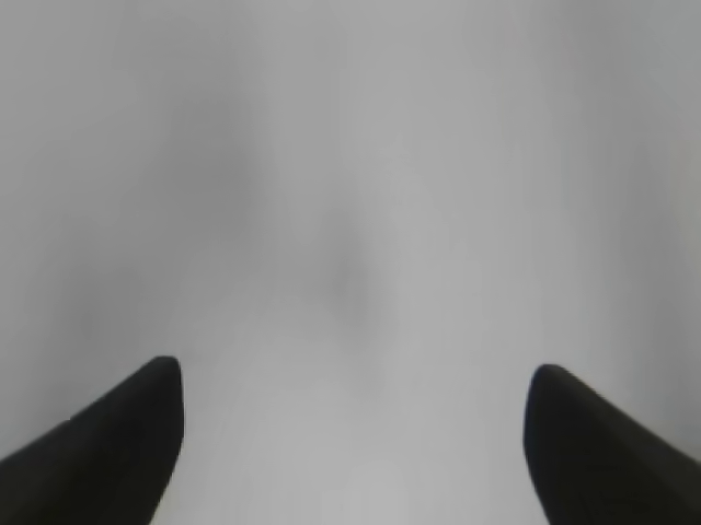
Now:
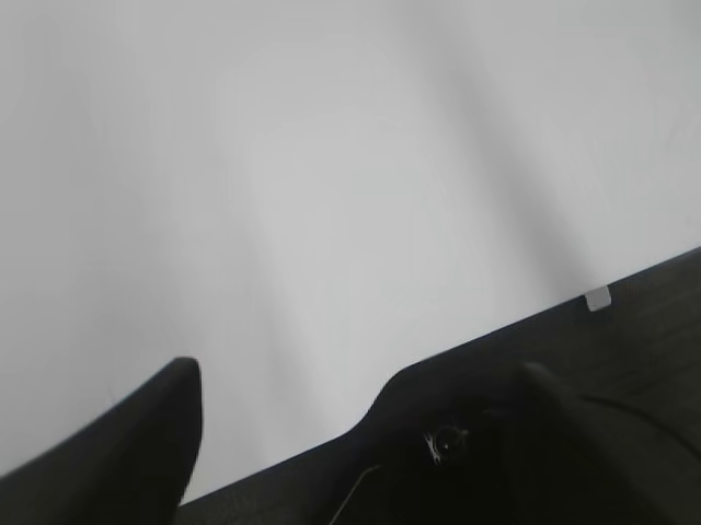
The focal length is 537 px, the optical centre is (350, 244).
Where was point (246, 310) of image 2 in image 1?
[276, 502]
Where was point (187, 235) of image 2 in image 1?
[218, 372]
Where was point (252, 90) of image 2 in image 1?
[349, 161]
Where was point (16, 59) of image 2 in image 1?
[38, 56]
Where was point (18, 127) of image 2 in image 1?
[23, 163]
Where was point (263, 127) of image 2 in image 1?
[352, 222]
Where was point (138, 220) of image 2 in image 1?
[157, 336]
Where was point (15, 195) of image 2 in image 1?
[3, 267]
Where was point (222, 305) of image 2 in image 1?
[245, 489]
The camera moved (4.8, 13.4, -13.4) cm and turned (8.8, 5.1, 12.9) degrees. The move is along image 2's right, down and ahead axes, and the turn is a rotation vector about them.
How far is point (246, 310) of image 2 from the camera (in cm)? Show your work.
Match in image 1: (276, 502)
Lens distortion: small
Without the rotation = (276, 502) rotated by (-8.8, -5.1, -12.9) degrees = (294, 633)
Parallax in y = 633 - 310 = 323 px
Pixels from centre = 633 - 244 = 389 px
Depth = (focal length * move down - pixels from centre * move ahead) / parallax = (537 * 13.4 - 389 * (-13.4)) / 323 = (7195.8 - (-5212.6)) / 323 = 12408.4 / 323 = 38.4 cm
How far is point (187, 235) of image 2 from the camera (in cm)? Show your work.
Match in image 1: (218, 372)
Lens distortion: small
Without the rotation = (218, 372) rotated by (-8.8, -5.1, -12.9) degrees = (202, 502)
Parallax in y = 502 - 235 = 267 px
Pixels from centre = 502 - 244 = 258 px
Depth = (focal length * move down - pixels from centre * move ahead) / parallax = (537 * 13.4 - 258 * (-13.4)) / 267 = (7195.8 - (-3457.2)) / 267 = 10653 / 267 = 39.9 cm
